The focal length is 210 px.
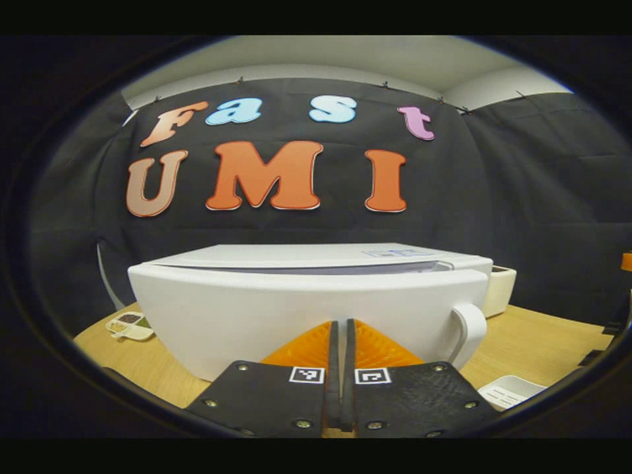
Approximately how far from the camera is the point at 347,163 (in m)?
0.699

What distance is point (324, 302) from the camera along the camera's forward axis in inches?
5.40

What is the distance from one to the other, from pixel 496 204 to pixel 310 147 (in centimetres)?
88.6

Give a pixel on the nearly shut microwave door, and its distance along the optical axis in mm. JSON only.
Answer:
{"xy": [311, 309], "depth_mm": 138}

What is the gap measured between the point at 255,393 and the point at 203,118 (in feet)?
3.122

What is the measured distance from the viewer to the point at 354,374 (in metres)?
0.071

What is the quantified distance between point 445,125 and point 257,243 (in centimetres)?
113.6

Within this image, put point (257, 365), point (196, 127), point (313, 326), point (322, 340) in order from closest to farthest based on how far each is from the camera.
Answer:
1. point (257, 365)
2. point (322, 340)
3. point (313, 326)
4. point (196, 127)

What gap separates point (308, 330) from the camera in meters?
0.140

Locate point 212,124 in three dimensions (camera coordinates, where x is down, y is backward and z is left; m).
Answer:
(-0.491, -0.638, 0.415)

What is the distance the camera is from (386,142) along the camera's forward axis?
73.8 centimetres

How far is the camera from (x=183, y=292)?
0.454 ft

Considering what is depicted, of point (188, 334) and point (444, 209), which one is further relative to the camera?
point (444, 209)

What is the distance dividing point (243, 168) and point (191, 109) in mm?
482

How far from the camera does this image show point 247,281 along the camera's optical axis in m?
0.139

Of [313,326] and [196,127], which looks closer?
[313,326]

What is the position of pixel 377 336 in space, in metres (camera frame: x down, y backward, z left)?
(0.069, -0.110, -0.036)

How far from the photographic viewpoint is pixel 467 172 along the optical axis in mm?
776
